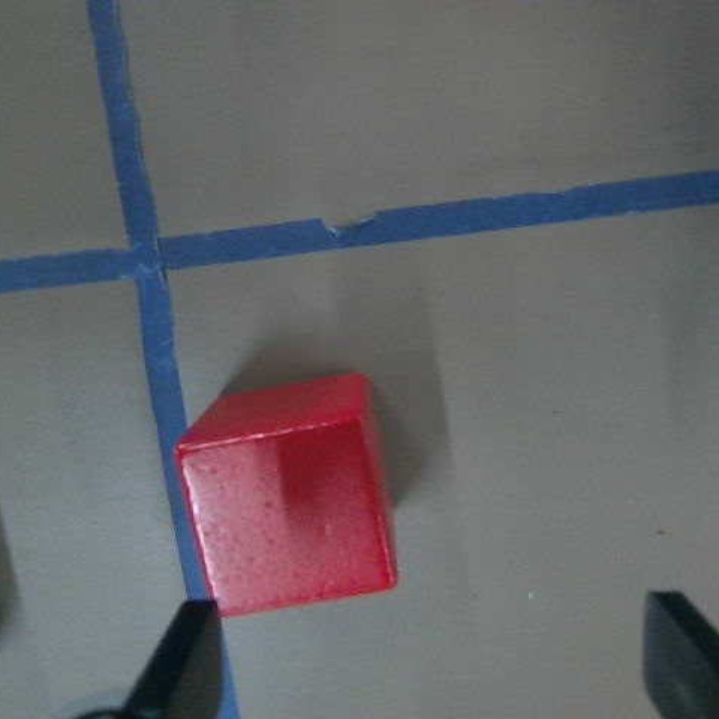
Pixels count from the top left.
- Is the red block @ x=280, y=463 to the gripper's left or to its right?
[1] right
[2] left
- 2
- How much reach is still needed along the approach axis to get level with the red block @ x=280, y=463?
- 1.7 cm
